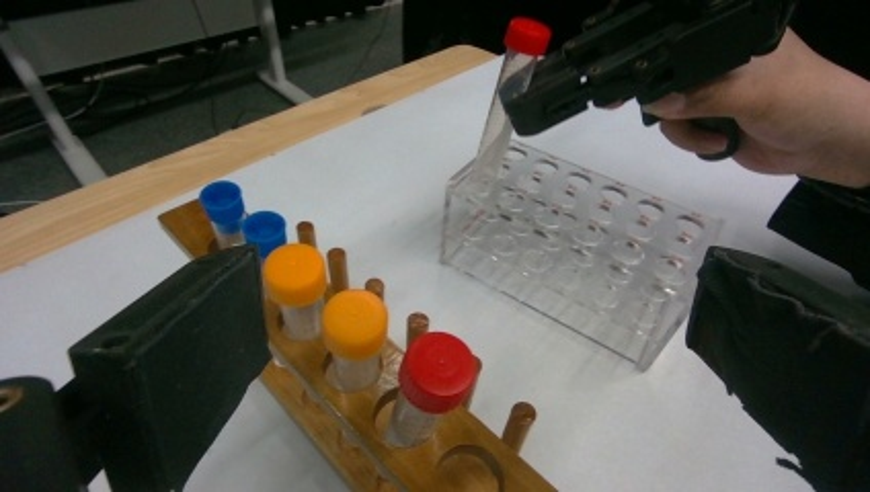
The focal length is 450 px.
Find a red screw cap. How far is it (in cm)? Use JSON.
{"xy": [440, 363], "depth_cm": 12.1}
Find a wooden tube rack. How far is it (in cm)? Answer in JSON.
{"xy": [462, 460], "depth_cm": 15.2}
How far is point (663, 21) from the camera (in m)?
0.24
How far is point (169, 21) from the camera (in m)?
1.45
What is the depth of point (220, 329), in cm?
7.2
